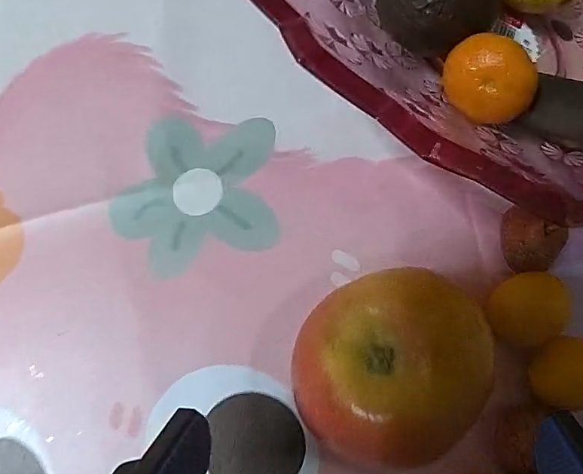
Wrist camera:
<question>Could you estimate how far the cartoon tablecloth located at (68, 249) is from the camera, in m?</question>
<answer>0.18</answer>
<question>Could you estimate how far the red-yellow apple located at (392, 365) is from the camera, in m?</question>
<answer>0.13</answer>
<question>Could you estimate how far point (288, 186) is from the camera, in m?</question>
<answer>0.20</answer>
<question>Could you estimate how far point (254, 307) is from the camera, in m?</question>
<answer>0.18</answer>
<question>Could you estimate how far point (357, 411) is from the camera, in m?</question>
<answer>0.13</answer>
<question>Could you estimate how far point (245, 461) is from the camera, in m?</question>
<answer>0.16</answer>
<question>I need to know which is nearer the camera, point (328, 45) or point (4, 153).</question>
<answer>point (328, 45)</answer>
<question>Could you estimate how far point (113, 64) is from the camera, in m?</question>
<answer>0.21</answer>
